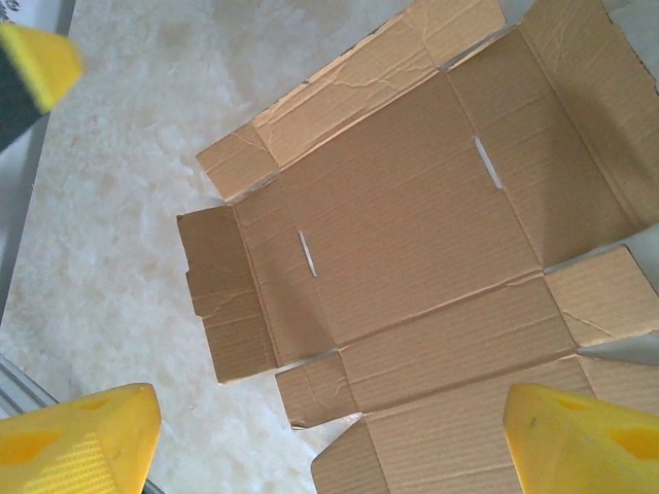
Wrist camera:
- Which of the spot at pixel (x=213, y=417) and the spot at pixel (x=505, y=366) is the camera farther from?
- the spot at pixel (x=213, y=417)
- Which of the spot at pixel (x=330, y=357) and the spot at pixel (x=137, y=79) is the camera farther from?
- the spot at pixel (x=137, y=79)
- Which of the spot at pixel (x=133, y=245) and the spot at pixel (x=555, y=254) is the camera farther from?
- the spot at pixel (x=133, y=245)
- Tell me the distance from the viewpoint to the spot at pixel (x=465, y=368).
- about 25.7 cm
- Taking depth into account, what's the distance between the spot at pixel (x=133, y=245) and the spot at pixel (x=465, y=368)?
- about 35.0 cm
